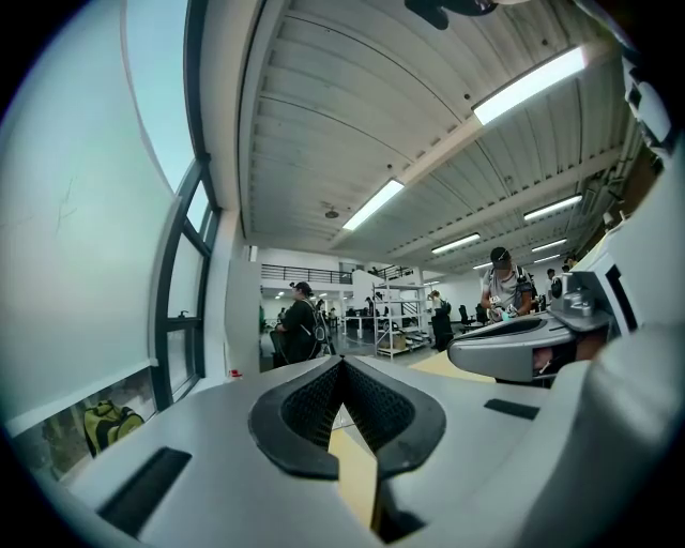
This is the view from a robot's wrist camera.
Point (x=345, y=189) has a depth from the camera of 7.0 ft.
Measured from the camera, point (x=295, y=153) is 4.9 ft away.
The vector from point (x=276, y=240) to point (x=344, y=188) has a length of 6.4 ft.
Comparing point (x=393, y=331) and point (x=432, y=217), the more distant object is point (x=393, y=331).
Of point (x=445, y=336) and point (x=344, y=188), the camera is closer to point (x=344, y=188).
